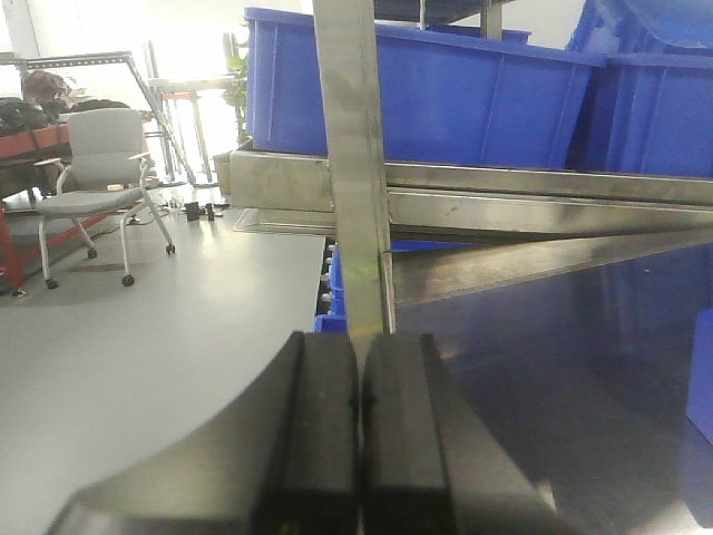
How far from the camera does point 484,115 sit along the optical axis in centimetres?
73.2

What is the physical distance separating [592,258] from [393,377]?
564 mm

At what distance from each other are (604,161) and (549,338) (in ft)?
1.25

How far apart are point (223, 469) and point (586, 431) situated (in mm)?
321

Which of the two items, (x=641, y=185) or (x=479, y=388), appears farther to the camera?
(x=641, y=185)

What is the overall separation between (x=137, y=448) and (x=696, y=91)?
4.620ft

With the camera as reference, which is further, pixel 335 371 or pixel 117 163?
pixel 117 163

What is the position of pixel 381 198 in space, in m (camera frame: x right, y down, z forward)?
(0.043, -0.051, 0.619)

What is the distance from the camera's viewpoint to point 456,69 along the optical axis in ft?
2.33

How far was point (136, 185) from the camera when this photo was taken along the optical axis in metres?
2.71

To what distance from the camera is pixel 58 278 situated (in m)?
2.75

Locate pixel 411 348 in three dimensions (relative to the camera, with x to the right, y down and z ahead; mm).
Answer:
(13, 20, 103)

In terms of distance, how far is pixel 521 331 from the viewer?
0.46m

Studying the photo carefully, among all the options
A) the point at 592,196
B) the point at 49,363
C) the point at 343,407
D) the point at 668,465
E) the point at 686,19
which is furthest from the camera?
the point at 49,363

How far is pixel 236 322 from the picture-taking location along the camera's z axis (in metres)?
2.04

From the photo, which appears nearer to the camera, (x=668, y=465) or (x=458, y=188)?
(x=668, y=465)

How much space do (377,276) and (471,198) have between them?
0.472ft

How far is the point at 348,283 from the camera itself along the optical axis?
2.088 ft

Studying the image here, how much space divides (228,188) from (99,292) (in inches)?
82.25

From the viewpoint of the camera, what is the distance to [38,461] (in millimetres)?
1405

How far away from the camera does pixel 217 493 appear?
62 mm

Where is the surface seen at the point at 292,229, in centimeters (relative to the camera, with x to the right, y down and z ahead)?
(-6.3, -1.9, 68.2)

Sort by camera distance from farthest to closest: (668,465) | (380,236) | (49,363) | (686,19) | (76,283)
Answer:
(76,283) → (49,363) → (686,19) → (380,236) → (668,465)
